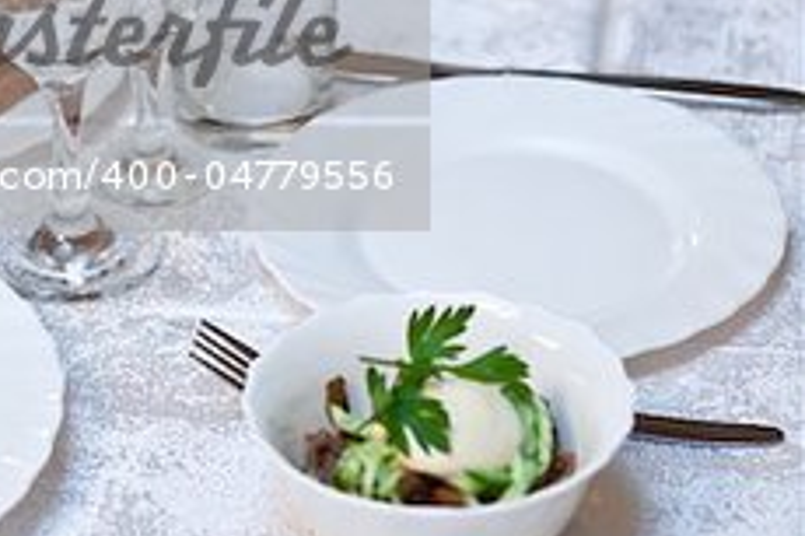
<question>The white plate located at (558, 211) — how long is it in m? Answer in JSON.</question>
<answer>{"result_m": 0.19}</answer>
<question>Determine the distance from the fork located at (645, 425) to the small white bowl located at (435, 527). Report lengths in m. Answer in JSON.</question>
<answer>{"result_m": 0.13}</answer>
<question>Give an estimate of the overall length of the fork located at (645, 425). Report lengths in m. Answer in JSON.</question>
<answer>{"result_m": 0.21}</answer>
